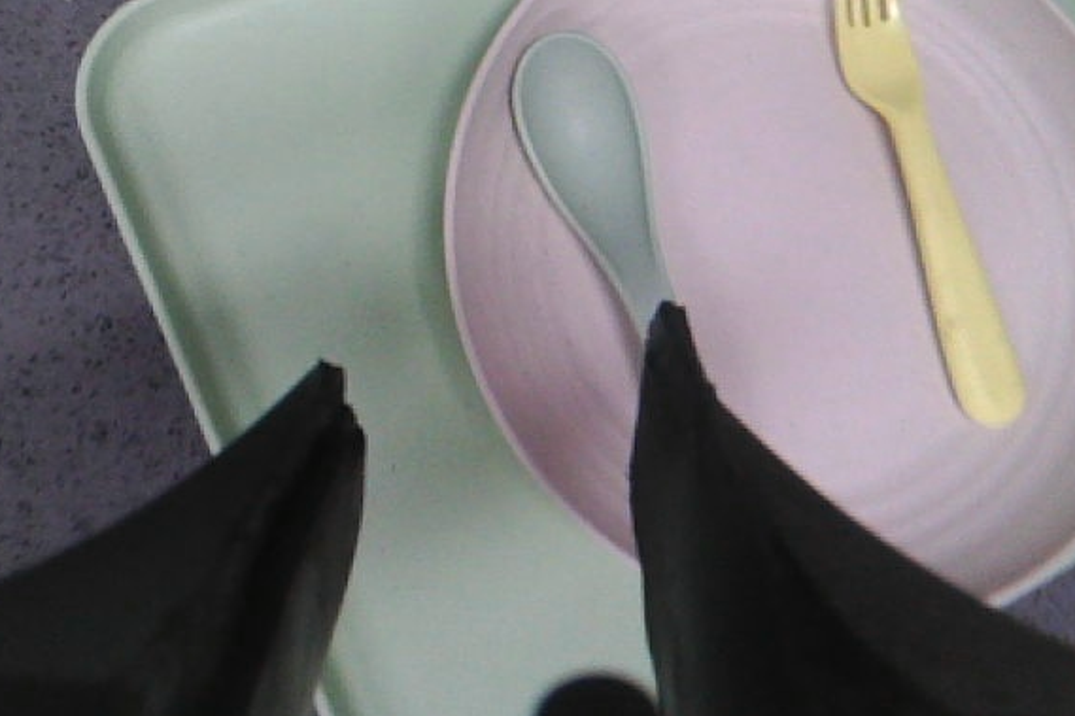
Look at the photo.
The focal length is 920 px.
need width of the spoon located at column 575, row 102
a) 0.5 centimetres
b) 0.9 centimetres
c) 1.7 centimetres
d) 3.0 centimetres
d) 3.0 centimetres
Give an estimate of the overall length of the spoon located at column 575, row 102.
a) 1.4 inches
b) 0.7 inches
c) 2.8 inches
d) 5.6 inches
c) 2.8 inches
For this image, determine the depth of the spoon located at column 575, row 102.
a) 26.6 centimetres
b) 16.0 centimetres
a) 26.6 centimetres
